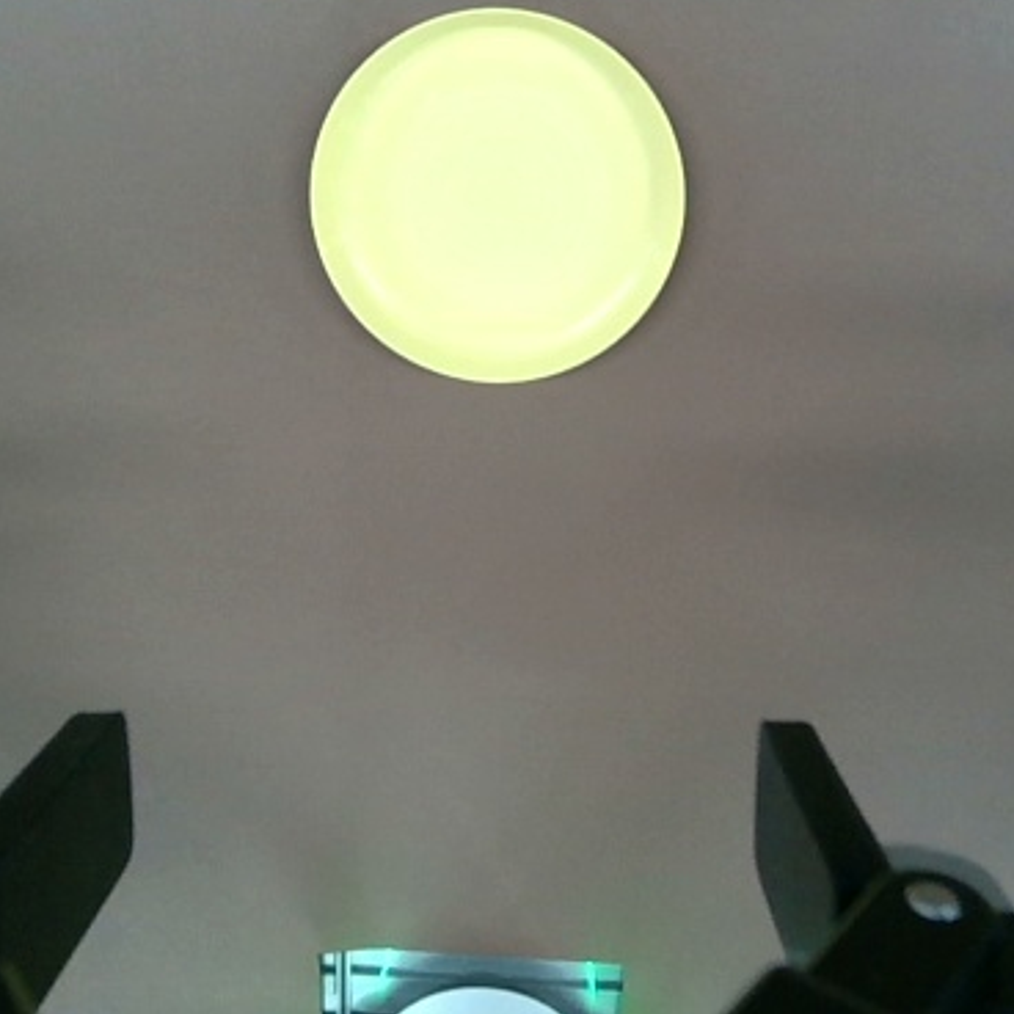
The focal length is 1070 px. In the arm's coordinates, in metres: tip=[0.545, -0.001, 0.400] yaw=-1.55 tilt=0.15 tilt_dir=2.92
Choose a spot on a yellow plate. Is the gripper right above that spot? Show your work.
Yellow plate: at (497, 174)
Going straight down, the gripper lands at: (523, 277)
Gap right in the picture ≈ -0.012 m
Gap up in the picture ≈ 0.051 m
Picture right, in the arm's axes = (cos(yaw), sin(yaw)) = (cos(-1.55), sin(-1.55)) = (0.021, -1.000)
Picture up, in the arm's axes = (-sin(yaw), cos(yaw)) = (1.000, 0.021)
Move = gap right × picture right + gap up × picture up = -0.012 × (0.021, -1.000) + 0.051 × (1.000, 0.021) = (0.051, 0.013) m
Target = tip + move = (0.545, -0.001) + (0.051, 0.013) = (0.596, 0.012) m
Distance to move = √(0.051² + 0.013²) = 0.053 m
Lined up (within 0.02 m)? 0.053 ≥ 0.02, so no
